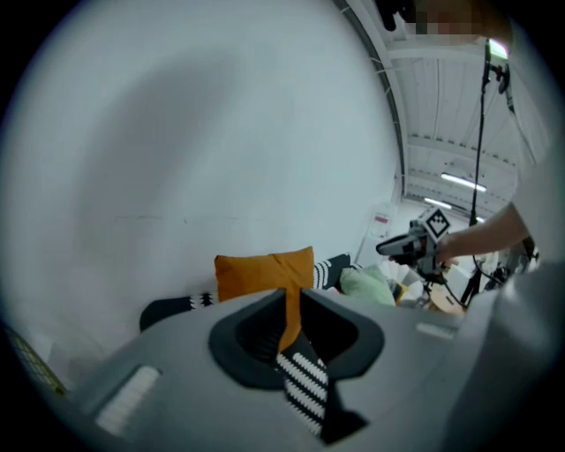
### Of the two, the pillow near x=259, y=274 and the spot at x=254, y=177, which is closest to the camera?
pillow near x=259, y=274

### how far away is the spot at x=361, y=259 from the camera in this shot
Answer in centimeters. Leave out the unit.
195.8

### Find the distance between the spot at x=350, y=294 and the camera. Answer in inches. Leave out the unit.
44.5

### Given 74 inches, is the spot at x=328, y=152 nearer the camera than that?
Yes.

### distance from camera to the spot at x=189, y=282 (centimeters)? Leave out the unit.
46.0

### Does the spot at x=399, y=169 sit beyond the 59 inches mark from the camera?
Yes.

